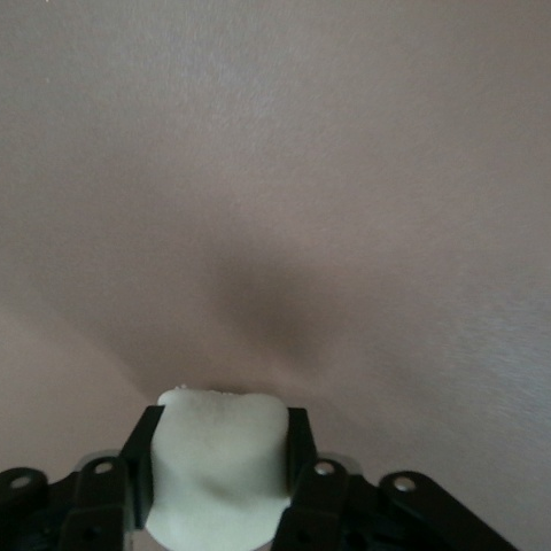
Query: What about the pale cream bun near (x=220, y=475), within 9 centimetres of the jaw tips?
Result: Yes
